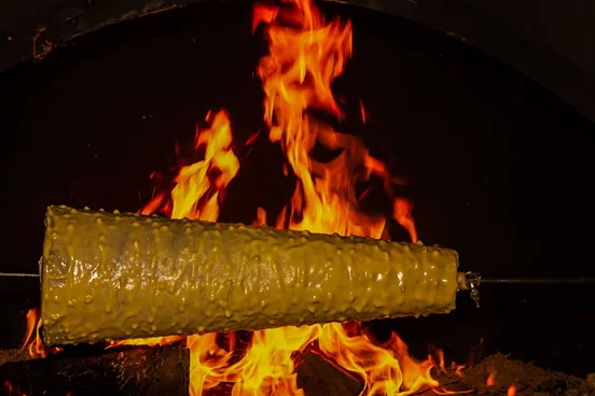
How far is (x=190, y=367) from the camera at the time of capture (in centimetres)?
280

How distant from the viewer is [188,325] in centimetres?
150

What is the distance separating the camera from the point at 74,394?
7.56ft

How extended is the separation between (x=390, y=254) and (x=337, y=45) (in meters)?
1.21

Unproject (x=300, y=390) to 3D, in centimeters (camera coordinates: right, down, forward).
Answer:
(1, 98, 286)

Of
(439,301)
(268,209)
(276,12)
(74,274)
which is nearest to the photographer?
(74,274)

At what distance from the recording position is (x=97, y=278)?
1393mm

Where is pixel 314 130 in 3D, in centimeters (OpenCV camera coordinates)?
(8, -32, 269)

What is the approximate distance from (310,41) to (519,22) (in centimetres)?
87

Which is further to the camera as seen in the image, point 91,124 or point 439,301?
point 91,124

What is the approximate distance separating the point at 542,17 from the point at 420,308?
4.62ft

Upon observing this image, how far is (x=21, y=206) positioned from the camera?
2.41 metres

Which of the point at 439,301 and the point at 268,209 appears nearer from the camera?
the point at 439,301

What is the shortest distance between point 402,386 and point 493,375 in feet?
1.71

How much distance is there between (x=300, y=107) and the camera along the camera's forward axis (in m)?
2.63

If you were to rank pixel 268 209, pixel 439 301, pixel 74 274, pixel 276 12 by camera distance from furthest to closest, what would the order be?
1. pixel 268 209
2. pixel 276 12
3. pixel 439 301
4. pixel 74 274

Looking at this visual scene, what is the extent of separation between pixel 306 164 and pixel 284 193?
186mm

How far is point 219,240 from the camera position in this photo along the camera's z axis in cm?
151

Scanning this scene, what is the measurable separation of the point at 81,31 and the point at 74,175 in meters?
0.70

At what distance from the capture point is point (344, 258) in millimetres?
1577

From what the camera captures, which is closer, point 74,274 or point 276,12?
point 74,274

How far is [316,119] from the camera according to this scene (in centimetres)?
267

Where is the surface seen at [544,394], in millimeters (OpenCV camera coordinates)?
(1277, 1016, 2893)
